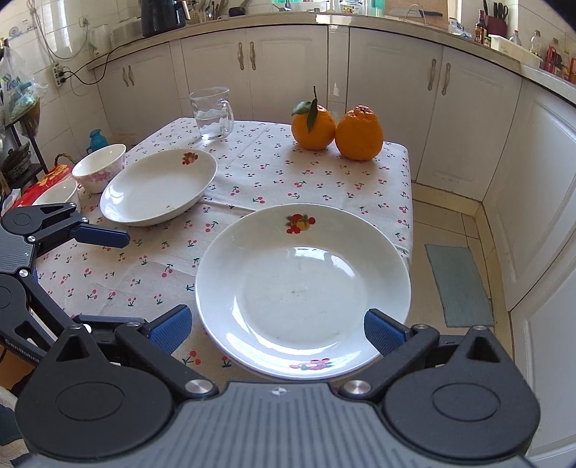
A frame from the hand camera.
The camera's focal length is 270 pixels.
Where along the depth axis is pixel [209, 220], counting from the camera? From the viewpoint of this photo, pixel [209, 220] is 32.4 centimetres away.
Distance of pixel [446, 192] from the lens? From the look of it, pixel [446, 192] is 109.8 centimetres from the camera.
What's the depth of pixel [145, 64] in this frame? Looking through the camera, pixel [145, 64] is about 113.5 centimetres away.
What's the range from the camera to pixel [256, 19]? The depth of pixel [256, 19] is 81.4 centimetres.
How far back from the lens is pixel [247, 342]? The range from the camera to pixel [247, 342] is 19.8 centimetres.
I'd like to know the distance between pixel [256, 19] and pixel [209, 220]. The vector from pixel [256, 19] to pixel [209, 220] has a length of 104.2 centimetres.
From the camera, how far is pixel [482, 348]? From where the picture was taken, pixel [482, 348] is about 6.9 centimetres away.
Compute the depth of pixel [86, 182] in camera coordinates. The z-distance from the camera to pixel [86, 182] is 35.0 centimetres.
